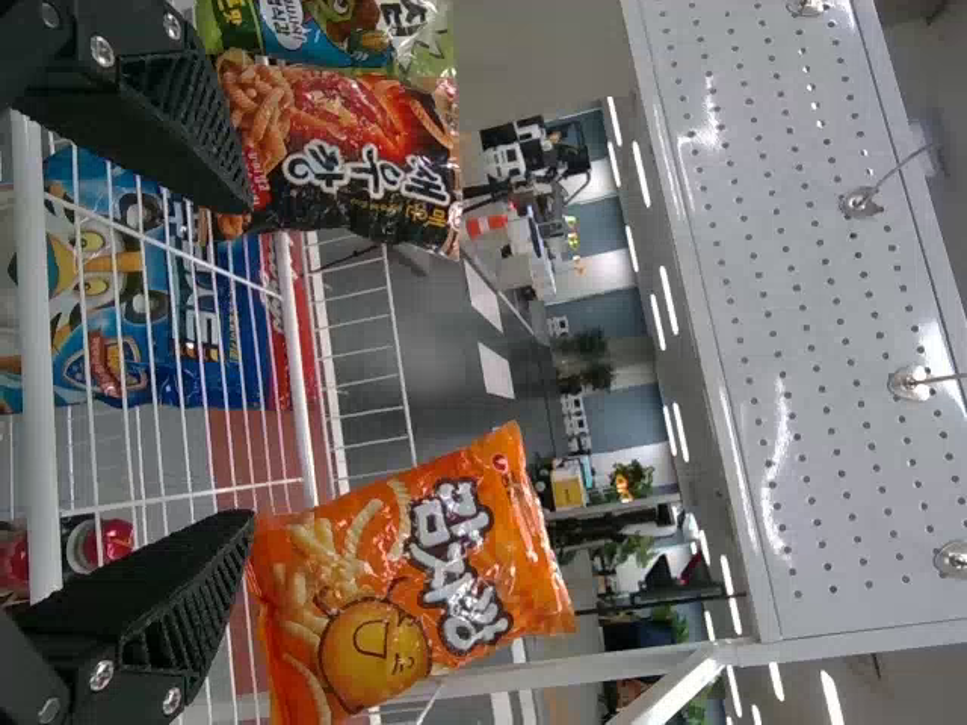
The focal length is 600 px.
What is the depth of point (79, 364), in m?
0.47
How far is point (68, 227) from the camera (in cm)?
48.9
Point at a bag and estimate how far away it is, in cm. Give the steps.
Pixel: (390, 585)
Edge pixels: (262, 635), (543, 528)
Span in pixels = sqrt((543 - 262)^2 + (635 - 528)^2) = 301 px
Physical span ≈ 21.6 cm
Depth = focal length * physical span / span in pixels = 600 * 21.6 / 301 = 43.1 cm
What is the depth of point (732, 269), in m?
0.48
